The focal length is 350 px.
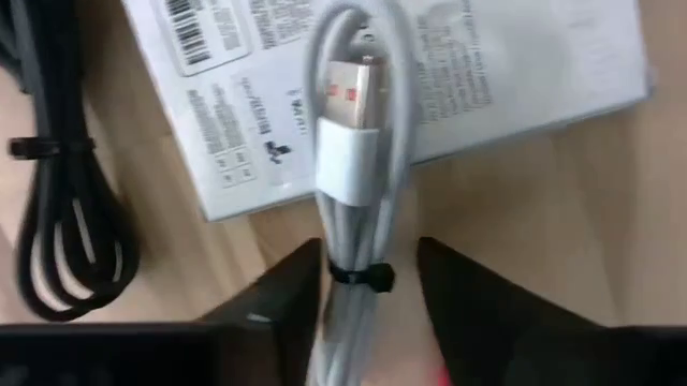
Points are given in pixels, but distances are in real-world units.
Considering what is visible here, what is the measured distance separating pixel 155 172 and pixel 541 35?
11.3 cm

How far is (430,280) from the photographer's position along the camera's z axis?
0.092 metres

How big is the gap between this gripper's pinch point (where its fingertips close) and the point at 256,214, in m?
0.041

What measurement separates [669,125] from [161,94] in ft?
0.444

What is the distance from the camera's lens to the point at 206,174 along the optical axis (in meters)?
0.093

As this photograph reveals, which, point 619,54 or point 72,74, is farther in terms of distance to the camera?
point 72,74

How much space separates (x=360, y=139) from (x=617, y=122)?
7.4 cm

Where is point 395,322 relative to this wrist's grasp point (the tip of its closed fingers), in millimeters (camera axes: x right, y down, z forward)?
(6, 22, 3)

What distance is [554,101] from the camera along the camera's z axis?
79mm

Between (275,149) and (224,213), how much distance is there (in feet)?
0.074

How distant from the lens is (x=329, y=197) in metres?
0.084

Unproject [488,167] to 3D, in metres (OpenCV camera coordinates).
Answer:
(0.041, -0.008, 0.100)

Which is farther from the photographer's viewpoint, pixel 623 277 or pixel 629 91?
pixel 623 277

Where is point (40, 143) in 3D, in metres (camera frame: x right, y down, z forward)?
(-0.086, -0.015, 0.096)

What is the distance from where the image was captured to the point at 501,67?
0.259 feet

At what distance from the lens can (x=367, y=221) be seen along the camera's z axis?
85 mm

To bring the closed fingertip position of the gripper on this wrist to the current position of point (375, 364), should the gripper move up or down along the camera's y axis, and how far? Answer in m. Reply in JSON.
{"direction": "down", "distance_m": 0.038}

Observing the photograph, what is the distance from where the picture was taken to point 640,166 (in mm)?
96

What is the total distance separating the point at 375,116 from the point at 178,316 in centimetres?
9.8

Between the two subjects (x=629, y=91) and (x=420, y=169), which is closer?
(x=629, y=91)

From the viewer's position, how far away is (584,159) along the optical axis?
0.317 ft

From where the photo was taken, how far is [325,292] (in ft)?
0.353

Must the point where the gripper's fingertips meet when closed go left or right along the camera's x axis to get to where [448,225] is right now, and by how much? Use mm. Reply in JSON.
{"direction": "right", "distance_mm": 21}

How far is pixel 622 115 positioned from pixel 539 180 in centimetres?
2.7

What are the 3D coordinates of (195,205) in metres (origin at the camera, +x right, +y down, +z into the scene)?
(-0.048, 0.003, 0.111)
